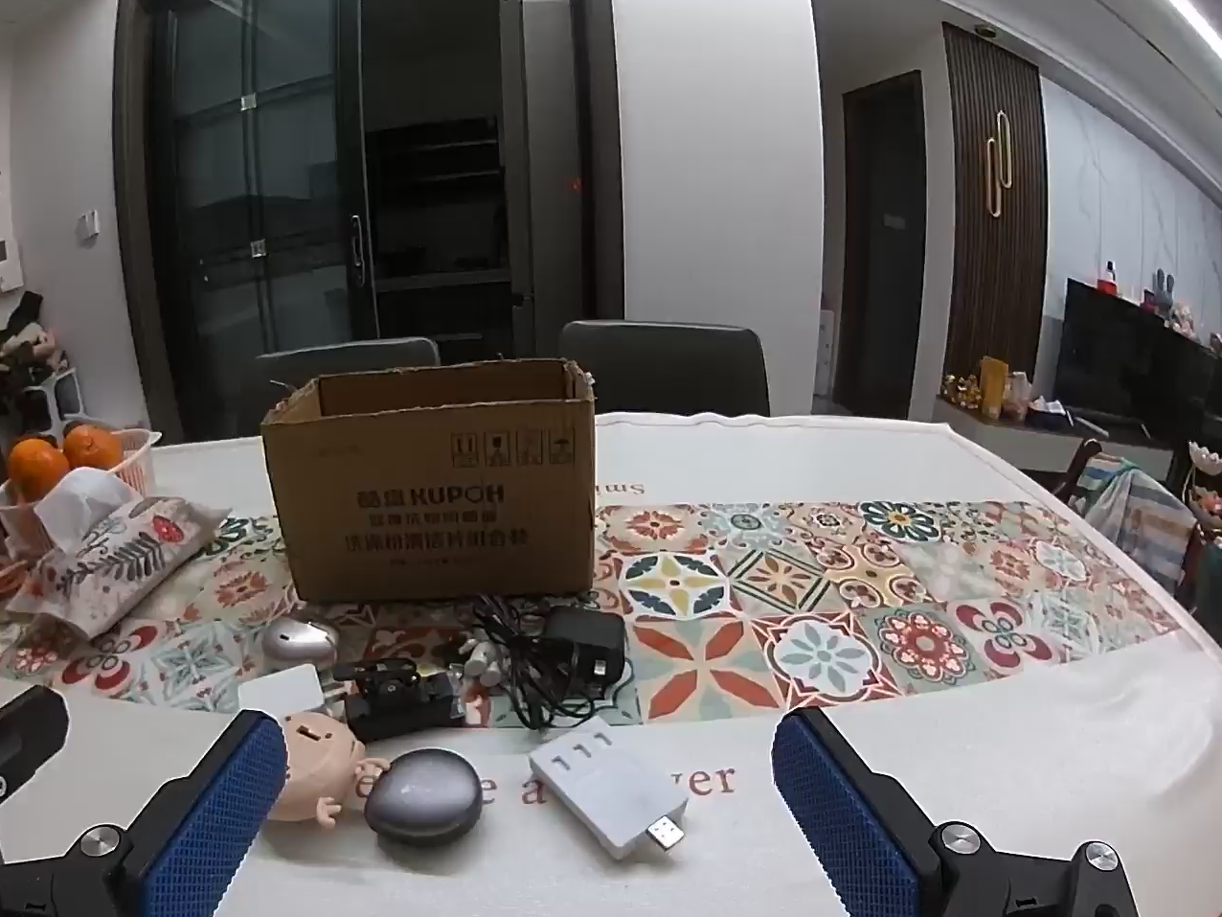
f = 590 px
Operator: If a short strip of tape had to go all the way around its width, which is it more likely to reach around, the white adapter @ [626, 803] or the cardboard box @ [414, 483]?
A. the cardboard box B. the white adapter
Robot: B. the white adapter
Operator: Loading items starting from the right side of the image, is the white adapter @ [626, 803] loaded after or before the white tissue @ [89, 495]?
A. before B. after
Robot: A. before
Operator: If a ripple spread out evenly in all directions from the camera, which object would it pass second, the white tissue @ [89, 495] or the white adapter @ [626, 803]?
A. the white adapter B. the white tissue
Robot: B. the white tissue
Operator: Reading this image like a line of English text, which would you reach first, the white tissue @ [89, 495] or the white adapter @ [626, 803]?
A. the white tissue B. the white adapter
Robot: A. the white tissue
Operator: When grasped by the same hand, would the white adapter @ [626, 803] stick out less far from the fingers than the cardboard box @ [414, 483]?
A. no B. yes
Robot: B. yes
